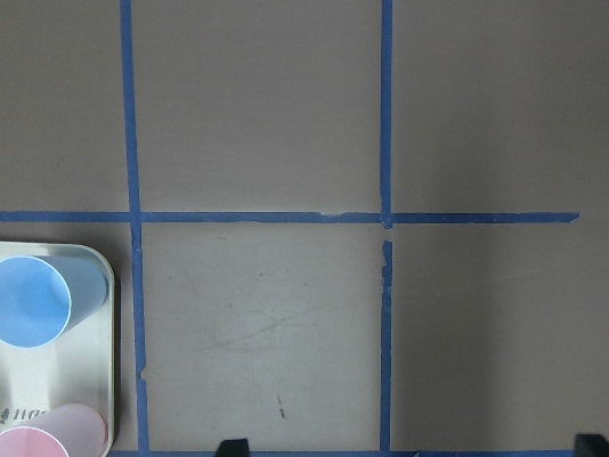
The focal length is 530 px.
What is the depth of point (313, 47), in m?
0.491
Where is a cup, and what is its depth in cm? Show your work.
Position in the image: (49, 293)
Edges: (54, 256), (54, 339)
Apparent size = 339 - 256 = 83 px
Real size ≈ 7.1 cm
Depth = focal length · real size / apparent size = 530 · 7.1 / 83 = 45.3 cm
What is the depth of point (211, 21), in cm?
48.7
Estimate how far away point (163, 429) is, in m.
0.529
